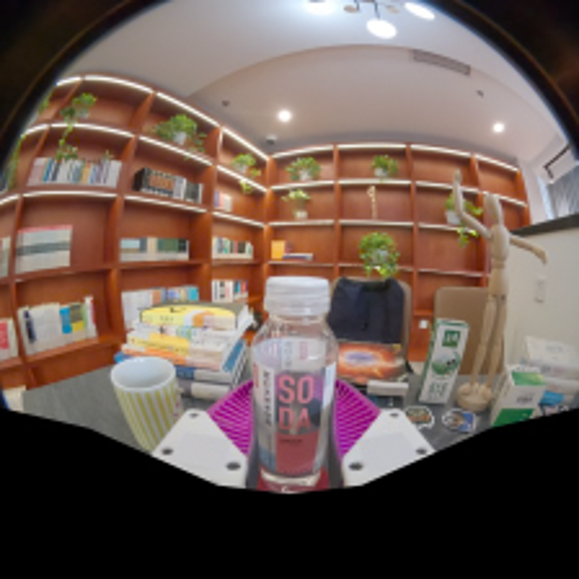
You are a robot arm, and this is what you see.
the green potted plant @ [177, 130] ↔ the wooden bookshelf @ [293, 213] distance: 1.599 m.
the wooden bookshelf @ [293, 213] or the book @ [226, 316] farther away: The wooden bookshelf.
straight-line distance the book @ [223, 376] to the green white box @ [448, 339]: 0.340 m.
